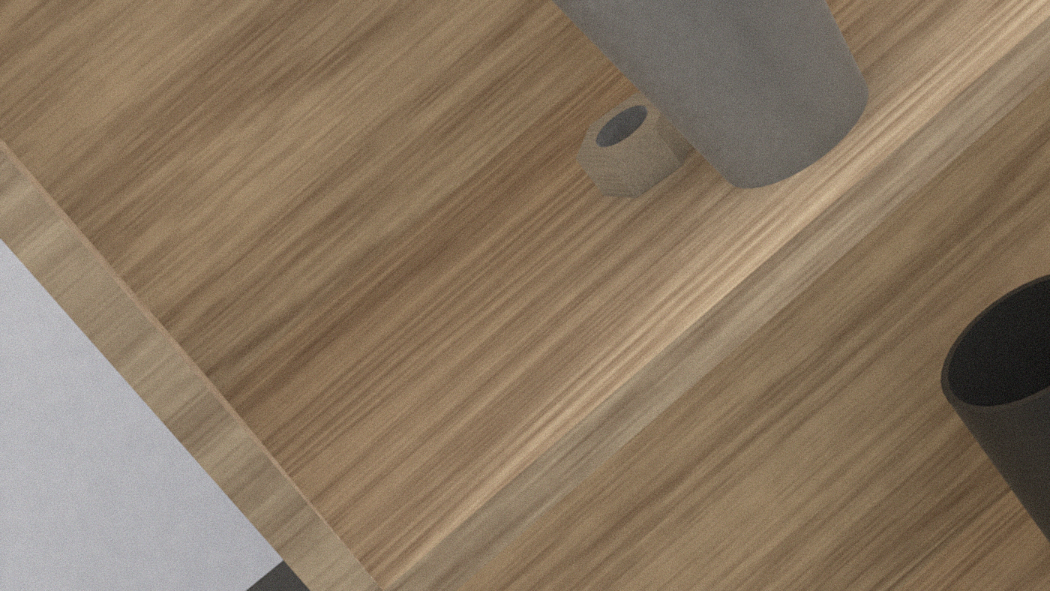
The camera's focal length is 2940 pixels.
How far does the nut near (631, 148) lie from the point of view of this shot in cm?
The depth of the nut near (631, 148) is 94.9 cm.
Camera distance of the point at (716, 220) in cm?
The z-distance from the camera to the point at (716, 220) is 91.2 cm.
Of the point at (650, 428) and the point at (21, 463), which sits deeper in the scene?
Between the point at (650, 428) and the point at (21, 463), the more distant from the lens is the point at (21, 463).
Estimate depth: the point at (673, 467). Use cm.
Along the camera's viewing axis, the point at (673, 467) is 110.9 cm out.
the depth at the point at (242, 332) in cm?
The point at (242, 332) has a depth from the camera of 103.5 cm.
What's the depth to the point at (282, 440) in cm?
The camera is separated from the point at (282, 440) by 97.7 cm.
